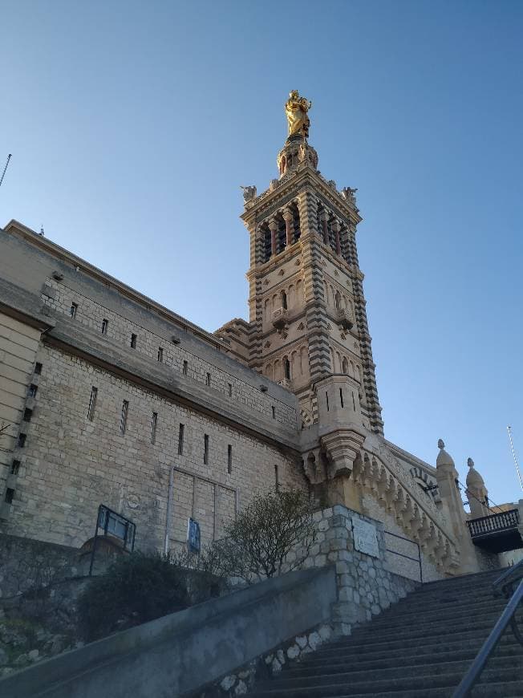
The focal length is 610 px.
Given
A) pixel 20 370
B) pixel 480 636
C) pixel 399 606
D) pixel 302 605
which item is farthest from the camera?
pixel 20 370

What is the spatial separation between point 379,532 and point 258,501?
19.1 feet

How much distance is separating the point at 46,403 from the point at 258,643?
9444mm

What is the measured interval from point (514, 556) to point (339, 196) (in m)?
23.9

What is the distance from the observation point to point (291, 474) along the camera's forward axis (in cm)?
2278

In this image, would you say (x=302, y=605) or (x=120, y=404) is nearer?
(x=302, y=605)

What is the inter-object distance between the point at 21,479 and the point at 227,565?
16.8 feet

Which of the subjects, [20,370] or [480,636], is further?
[20,370]

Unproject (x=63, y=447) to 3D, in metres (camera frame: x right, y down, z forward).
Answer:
(-4.94, 2.45, 15.23)

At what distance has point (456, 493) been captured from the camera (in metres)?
25.1

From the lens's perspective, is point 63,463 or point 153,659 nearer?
point 153,659

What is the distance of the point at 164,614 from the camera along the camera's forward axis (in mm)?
10727

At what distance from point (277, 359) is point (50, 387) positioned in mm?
17373

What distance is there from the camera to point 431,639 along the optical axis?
788 centimetres

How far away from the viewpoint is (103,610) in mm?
10414

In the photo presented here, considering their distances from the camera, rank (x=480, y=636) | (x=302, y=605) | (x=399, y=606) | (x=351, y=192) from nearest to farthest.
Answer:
1. (x=480, y=636)
2. (x=302, y=605)
3. (x=399, y=606)
4. (x=351, y=192)

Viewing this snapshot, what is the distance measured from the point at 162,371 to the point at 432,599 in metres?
11.2

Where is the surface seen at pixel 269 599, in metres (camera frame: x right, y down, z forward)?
(0.11, 3.51, 8.55)

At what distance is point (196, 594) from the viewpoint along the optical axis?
11820 mm

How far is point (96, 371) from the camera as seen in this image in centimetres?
1723

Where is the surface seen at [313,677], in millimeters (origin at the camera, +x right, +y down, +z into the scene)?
(622, 3950, 7336)

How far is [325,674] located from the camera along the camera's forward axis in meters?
7.57

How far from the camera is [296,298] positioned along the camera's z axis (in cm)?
3328
